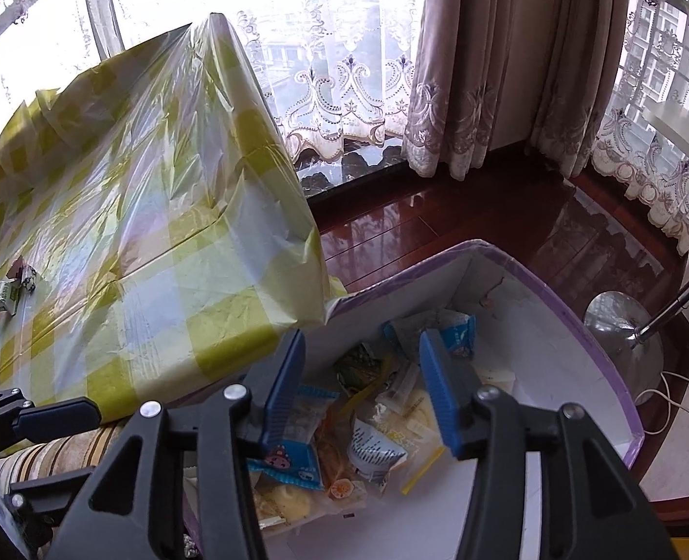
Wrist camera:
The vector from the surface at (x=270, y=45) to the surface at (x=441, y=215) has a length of 85.5 cm.
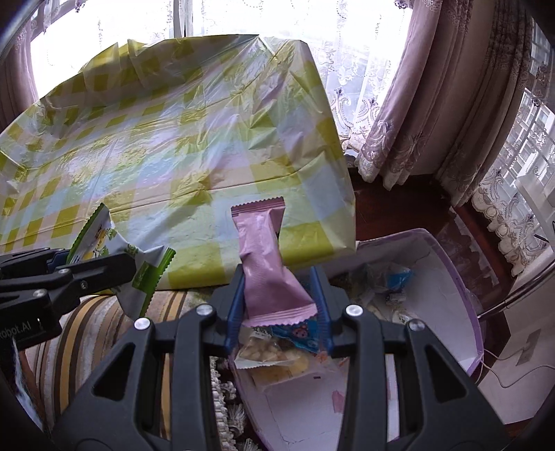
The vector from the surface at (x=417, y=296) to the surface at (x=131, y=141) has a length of 60.9 cm.
